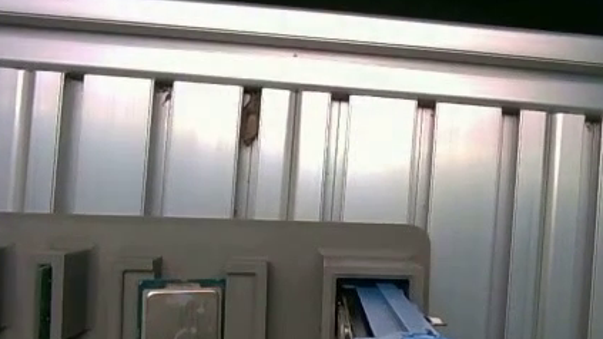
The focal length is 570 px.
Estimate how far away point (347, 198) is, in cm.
25.8
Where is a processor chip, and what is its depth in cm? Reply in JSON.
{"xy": [180, 314], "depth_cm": 23.5}
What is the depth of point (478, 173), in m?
0.263
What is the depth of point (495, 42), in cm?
26.0
